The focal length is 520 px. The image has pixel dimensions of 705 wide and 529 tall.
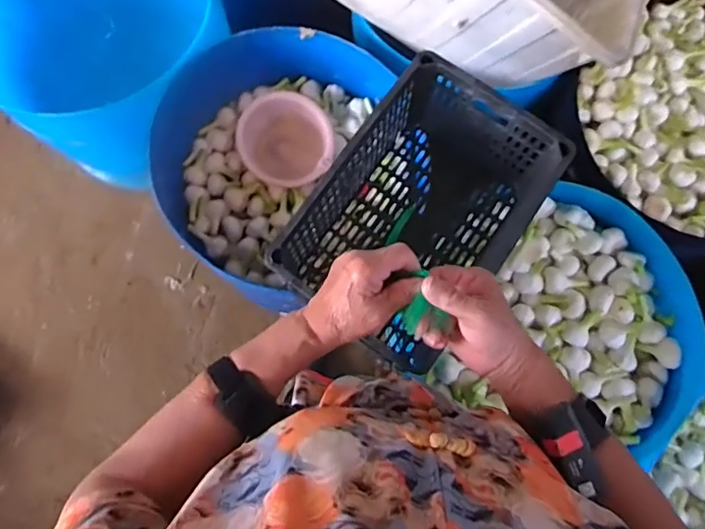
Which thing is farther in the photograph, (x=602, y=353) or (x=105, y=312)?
(x=105, y=312)

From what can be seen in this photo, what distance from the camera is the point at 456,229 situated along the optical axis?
3.302 feet

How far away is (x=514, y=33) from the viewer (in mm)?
1012

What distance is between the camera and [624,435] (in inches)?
40.66

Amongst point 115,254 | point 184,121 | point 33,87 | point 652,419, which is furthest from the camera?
point 115,254

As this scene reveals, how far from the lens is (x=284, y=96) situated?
1236 mm

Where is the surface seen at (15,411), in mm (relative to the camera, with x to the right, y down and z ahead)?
(-954, 414, 1458)

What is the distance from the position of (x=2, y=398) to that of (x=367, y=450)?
1.518m

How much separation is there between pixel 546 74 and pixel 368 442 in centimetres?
99.7

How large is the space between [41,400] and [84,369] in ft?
0.508

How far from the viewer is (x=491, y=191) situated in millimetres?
1022

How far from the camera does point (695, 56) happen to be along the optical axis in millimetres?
1172

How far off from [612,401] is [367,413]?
832 mm

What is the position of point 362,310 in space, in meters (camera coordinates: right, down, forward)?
(0.008, 0.039, 0.432)

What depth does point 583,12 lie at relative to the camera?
112.0 centimetres

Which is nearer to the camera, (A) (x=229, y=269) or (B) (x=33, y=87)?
(A) (x=229, y=269)

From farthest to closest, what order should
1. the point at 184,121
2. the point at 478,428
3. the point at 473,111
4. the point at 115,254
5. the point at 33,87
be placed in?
the point at 115,254, the point at 33,87, the point at 184,121, the point at 473,111, the point at 478,428

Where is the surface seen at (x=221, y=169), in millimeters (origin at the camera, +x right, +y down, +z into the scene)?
(-318, -231, 1252)

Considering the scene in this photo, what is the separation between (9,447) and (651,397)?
5.361 ft

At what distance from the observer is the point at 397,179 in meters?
1.019

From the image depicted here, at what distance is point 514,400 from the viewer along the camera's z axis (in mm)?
449

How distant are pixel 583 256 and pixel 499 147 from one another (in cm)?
35.3
